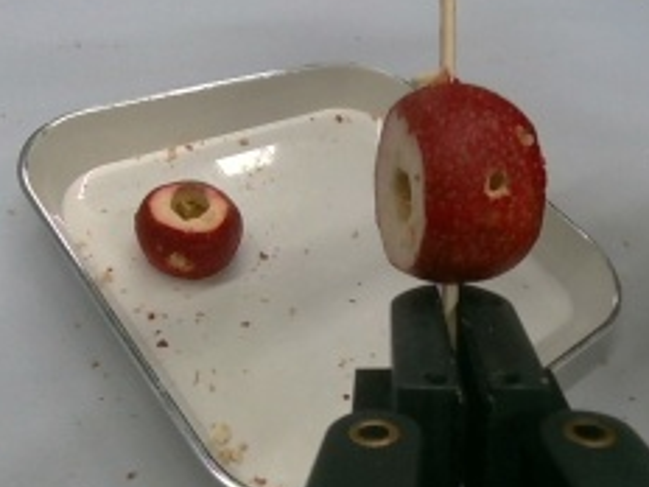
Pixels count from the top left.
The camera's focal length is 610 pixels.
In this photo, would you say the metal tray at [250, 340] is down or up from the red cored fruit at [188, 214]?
down
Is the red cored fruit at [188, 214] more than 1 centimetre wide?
yes
